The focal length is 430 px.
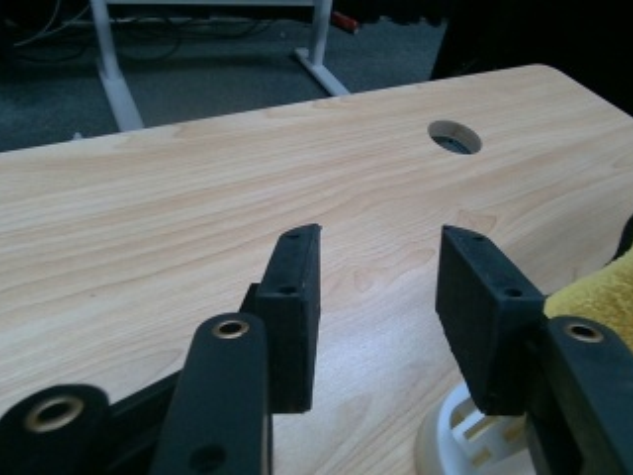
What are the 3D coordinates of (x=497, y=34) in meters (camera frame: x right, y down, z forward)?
(0.535, -0.599, 1.232)

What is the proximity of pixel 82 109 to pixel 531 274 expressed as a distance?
1.374 m

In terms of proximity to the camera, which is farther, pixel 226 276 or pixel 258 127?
pixel 258 127

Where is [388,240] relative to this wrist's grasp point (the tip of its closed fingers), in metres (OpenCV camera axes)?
(0.031, -0.005, 0.163)

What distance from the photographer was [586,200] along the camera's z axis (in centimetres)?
34.0

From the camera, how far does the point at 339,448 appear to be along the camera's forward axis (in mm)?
187

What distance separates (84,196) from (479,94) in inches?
14.73

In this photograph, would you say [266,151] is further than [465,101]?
No

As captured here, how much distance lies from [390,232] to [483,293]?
8.02 inches

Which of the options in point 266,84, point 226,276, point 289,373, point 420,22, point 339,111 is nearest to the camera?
point 289,373

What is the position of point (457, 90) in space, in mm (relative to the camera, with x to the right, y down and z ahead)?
(146, -152, 433)

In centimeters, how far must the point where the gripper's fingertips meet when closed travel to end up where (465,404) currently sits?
10.8

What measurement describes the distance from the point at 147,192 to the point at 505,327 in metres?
0.243

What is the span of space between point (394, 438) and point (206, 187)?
0.607 ft

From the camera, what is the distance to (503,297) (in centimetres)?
7.2

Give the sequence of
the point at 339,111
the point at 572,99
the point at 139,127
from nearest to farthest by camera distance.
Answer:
the point at 339,111, the point at 572,99, the point at 139,127

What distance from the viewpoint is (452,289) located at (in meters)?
0.094

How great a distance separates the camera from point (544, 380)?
67 millimetres

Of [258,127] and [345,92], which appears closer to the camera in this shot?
[258,127]

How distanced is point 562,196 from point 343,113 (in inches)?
7.63

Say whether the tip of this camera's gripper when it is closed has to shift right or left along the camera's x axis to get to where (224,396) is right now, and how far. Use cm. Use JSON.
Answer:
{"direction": "left", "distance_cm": 2.8}

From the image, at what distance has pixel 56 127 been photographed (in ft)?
4.004

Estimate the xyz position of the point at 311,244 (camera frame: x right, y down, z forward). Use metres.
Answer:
(-0.001, 0.002, 0.095)

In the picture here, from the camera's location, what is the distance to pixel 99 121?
4.157 feet

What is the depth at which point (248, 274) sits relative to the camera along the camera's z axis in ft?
0.788

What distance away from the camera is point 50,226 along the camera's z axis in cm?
24.0

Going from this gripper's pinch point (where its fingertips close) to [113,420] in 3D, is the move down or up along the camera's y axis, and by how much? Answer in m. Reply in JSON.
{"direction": "down", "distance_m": 0.019}
